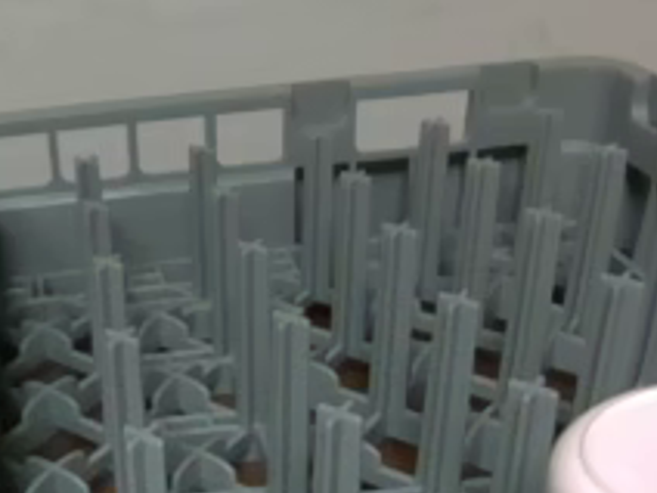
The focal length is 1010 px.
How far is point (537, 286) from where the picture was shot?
0.403m

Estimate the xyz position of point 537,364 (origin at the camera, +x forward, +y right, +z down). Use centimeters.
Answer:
(41.9, 7.8, 4.7)

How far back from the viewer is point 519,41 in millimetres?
649

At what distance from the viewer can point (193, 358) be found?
44.0 cm

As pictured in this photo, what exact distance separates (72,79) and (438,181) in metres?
0.215

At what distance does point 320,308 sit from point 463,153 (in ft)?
0.376

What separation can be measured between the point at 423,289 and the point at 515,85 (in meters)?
0.120

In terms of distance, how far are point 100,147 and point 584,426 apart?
1.089ft

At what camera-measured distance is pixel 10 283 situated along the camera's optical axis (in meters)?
0.496

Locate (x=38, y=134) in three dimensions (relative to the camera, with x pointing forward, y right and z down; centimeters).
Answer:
(48.2, -14.1, -5.6)

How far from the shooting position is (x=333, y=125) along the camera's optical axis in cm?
52.2

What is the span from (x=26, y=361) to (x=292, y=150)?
175mm

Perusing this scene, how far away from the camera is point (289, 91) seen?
513 mm

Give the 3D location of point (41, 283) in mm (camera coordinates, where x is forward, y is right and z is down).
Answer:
(496, -145, 18)

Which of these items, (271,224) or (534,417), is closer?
(534,417)

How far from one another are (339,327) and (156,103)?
0.144 metres

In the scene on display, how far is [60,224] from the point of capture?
49.8cm

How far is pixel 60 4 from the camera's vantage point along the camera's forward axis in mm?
554

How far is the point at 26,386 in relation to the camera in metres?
0.405
